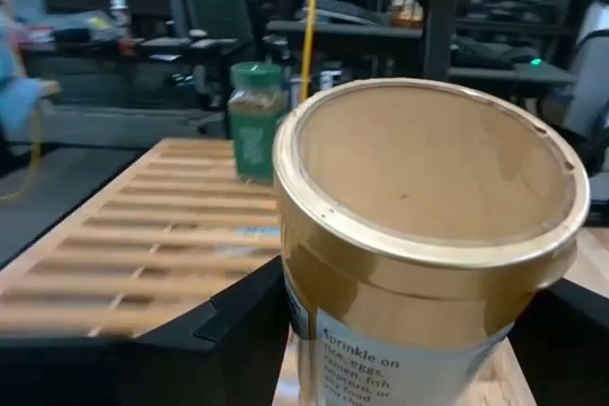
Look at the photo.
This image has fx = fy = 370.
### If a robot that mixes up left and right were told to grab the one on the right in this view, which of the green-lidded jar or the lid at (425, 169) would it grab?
The green-lidded jar

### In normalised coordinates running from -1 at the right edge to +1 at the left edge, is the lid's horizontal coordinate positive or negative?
Negative

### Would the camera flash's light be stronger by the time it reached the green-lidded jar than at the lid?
No

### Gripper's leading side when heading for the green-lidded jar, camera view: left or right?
Left

